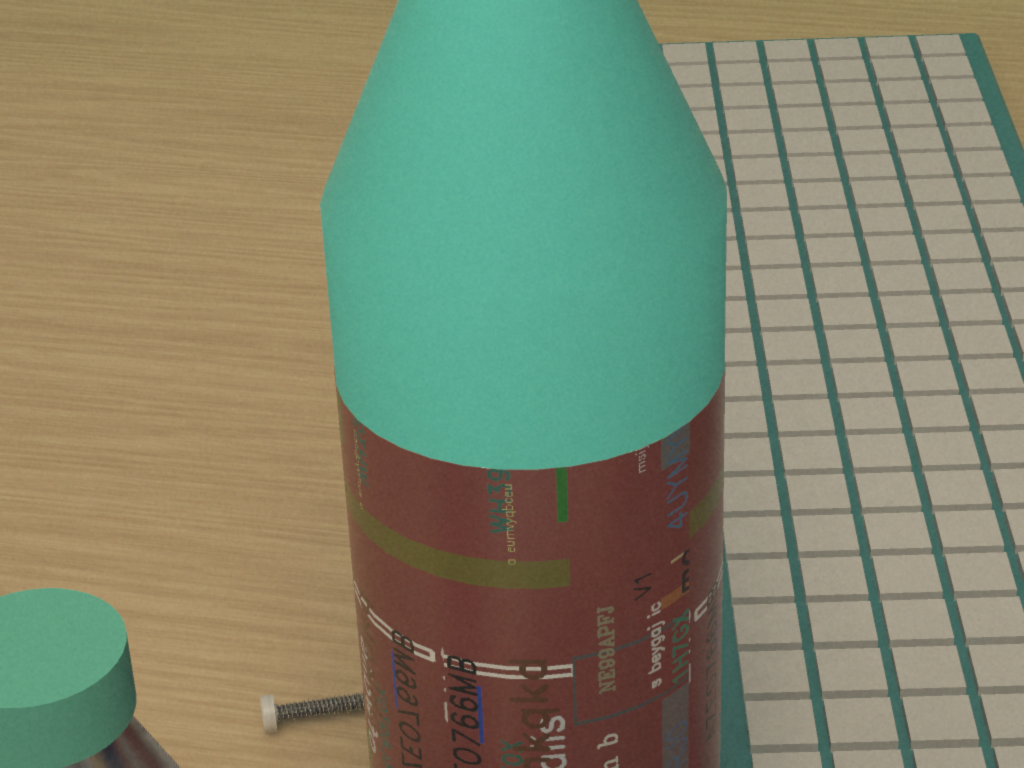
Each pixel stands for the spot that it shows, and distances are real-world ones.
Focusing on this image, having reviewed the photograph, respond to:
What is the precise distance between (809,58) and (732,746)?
38.1 centimetres

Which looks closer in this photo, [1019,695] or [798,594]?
[1019,695]

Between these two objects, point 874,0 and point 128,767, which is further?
point 874,0

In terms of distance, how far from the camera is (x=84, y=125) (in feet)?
2.983

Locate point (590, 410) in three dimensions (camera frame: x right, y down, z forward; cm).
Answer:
(1.4, 0.5, 43.2)

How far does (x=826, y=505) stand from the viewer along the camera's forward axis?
65.2 cm

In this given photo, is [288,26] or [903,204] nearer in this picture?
[903,204]

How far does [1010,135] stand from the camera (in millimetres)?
838

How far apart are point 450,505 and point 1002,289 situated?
1.135 feet

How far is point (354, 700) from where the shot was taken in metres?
0.610

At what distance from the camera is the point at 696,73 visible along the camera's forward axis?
2.895ft

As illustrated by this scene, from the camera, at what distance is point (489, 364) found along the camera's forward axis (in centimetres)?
42.5

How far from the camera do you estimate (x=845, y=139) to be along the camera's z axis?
0.833m

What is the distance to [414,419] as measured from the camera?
1.439 ft

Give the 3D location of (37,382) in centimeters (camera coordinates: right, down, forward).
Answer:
(-14.9, 0.0, 75.6)

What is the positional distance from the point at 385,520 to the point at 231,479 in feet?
0.838

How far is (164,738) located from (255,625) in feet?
0.161
